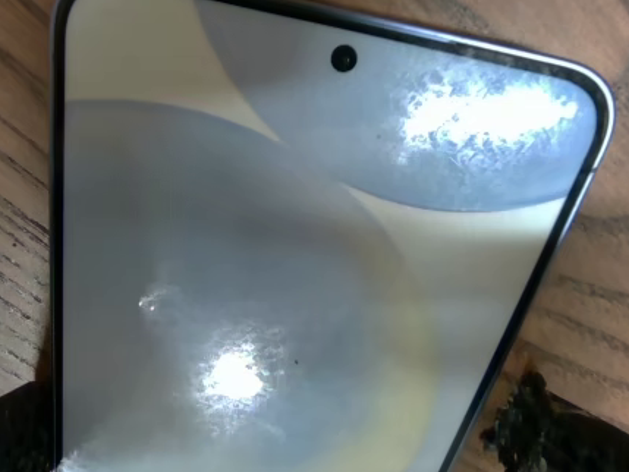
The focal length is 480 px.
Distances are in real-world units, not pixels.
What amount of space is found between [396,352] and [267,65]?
0.181ft

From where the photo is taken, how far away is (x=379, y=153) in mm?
75

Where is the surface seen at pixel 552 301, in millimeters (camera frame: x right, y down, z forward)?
(43, 12, 88)

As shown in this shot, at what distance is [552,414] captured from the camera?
0.285 ft

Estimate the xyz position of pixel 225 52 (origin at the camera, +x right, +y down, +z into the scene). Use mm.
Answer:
(-13, -27, 68)

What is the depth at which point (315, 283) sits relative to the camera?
0.083m

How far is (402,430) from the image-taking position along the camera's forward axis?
9.7 cm

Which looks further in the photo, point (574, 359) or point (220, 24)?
point (574, 359)

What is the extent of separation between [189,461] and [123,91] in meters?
0.074

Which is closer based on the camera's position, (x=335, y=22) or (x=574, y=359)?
(x=335, y=22)

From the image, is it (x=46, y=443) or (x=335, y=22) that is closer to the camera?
(x=335, y=22)

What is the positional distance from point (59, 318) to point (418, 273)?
0.215 feet

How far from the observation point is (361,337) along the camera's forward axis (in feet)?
0.287

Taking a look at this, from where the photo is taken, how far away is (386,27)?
68mm

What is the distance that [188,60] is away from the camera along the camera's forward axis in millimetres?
68

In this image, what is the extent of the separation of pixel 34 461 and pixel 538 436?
0.308 feet

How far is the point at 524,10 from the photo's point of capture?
0.069 metres

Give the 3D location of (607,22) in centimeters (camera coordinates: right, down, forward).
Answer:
(4.2, -3.0, 7.0)

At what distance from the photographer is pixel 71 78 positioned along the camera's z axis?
69 millimetres

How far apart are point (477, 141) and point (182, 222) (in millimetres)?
48
